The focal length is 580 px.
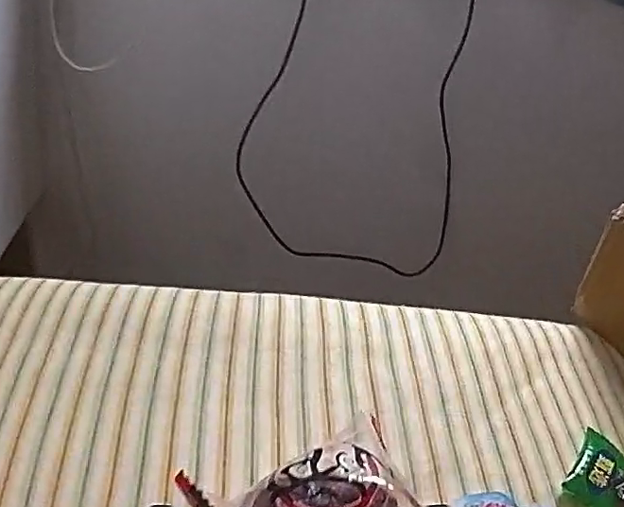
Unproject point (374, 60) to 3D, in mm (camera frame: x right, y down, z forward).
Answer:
(56, -177, 506)

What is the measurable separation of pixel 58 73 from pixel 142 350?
1.265ft

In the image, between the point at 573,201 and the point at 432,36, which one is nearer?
the point at 432,36

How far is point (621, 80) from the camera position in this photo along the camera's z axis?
521 millimetres

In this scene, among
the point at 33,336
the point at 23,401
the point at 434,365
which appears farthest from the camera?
the point at 434,365

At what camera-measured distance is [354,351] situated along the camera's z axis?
0.787 ft

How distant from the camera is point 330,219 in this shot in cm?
59.1

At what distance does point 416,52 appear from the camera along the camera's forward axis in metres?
0.504

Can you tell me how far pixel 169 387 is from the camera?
0.208 m

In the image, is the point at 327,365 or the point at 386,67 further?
the point at 386,67

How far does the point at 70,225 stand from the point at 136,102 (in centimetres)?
15.9

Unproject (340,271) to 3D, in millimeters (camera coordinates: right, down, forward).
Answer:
(31, 20, 627)

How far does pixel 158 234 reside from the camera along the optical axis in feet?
1.935

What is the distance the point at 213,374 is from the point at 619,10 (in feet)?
1.706

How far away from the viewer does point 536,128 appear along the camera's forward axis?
55.0cm

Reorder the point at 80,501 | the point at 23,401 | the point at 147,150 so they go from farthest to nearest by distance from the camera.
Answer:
the point at 147,150, the point at 23,401, the point at 80,501

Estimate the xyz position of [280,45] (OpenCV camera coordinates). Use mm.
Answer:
(-27, -186, 495)

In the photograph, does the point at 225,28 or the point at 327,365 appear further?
the point at 225,28

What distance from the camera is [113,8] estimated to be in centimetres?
46.8

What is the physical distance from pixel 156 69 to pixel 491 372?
402 mm

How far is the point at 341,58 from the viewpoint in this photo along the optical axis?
1.648 feet

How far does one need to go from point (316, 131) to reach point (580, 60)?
0.272 m

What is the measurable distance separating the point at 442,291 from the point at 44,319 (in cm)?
49.9
